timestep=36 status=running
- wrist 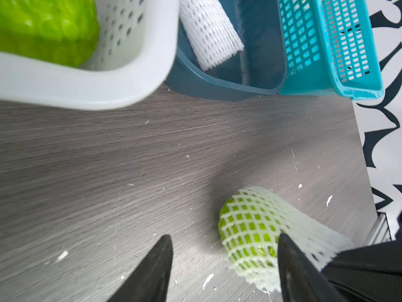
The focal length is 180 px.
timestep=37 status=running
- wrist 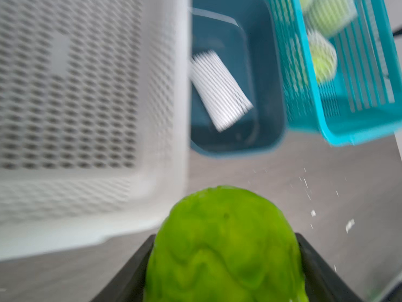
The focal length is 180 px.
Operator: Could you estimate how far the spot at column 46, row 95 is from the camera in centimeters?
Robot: Roughly 22.6 cm
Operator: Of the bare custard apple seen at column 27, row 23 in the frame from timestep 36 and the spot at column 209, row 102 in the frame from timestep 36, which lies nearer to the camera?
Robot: The bare custard apple seen at column 27, row 23 in the frame from timestep 36
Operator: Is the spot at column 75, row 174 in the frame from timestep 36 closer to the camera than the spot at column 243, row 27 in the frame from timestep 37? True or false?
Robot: True
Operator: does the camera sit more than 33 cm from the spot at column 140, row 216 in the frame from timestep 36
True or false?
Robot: False
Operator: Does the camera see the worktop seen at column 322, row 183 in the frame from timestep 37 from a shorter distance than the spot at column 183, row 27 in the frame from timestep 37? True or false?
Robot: False
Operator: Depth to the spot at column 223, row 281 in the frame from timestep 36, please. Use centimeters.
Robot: Roughly 20.9 cm
